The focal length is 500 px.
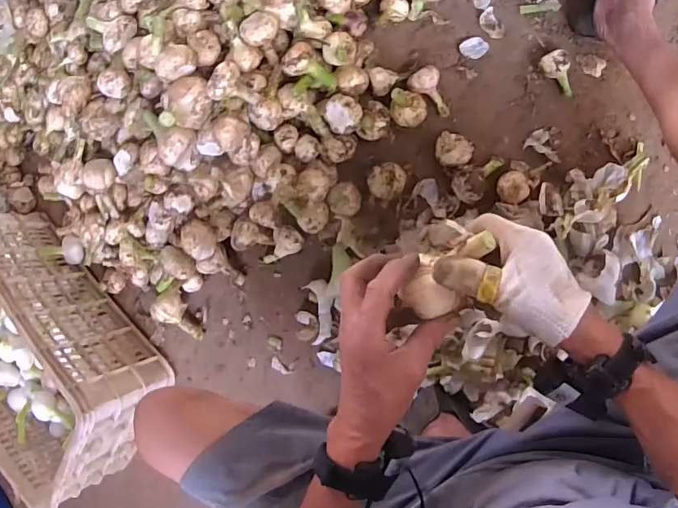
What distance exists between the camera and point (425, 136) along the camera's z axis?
2.433 ft

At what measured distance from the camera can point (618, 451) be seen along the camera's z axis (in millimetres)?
438

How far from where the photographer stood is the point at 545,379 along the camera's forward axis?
38.9 cm

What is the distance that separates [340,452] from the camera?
39.4 cm

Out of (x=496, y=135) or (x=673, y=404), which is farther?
(x=496, y=135)

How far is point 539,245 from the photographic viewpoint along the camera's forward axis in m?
0.37

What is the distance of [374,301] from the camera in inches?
15.14

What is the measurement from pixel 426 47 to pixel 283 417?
0.57 m

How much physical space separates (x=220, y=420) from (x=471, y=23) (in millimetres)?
664

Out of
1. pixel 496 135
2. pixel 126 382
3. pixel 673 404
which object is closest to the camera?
pixel 673 404

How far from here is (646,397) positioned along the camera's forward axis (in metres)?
0.32

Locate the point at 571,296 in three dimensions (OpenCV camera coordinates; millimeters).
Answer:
(174, 35, 351)

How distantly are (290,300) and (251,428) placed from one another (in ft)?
1.05

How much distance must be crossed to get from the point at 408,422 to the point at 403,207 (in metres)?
0.33

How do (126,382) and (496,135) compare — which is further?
(126,382)

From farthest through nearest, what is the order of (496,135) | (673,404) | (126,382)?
(126,382) > (496,135) > (673,404)

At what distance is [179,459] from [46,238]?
2.237 ft

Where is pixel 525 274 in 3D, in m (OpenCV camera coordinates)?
(0.140, 0.017, 0.360)

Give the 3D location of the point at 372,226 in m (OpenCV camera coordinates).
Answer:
(0.051, -0.042, 0.775)

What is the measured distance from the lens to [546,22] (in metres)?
0.67

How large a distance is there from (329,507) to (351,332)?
153mm

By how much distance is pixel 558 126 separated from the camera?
2.235ft

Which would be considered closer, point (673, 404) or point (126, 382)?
point (673, 404)
